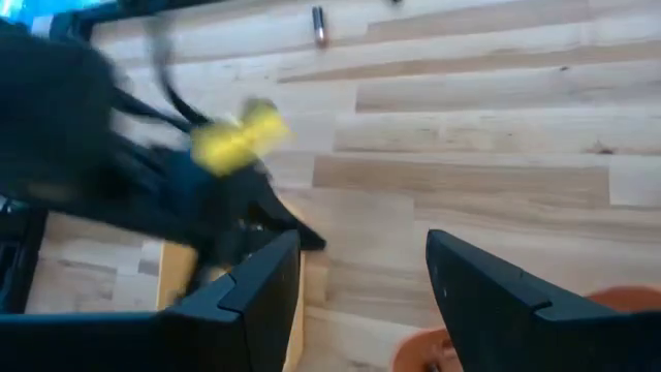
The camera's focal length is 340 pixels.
Work out which of the surface at (170,267) and the surface at (274,277) is closer to the camera. Answer in a sentence.

Of the two, the surface at (170,267) and the surface at (274,277), the one nearest the camera is the surface at (274,277).

How far off is the surface at (215,164) from whoever took this picture? Tell me briefly.

The surface at (215,164) is at a depth of 17.8cm.

Could you estimate how far the surface at (195,93) is from the camera? Answer in a sentence.

Looking through the camera, the surface at (195,93) is about 48.5cm away.

What distance is there between the surface at (195,93) and the surface at (170,267)? Answer in a sentence.

The surface at (170,267) lies at a distance from the surface at (195,93) of about 25.3cm.

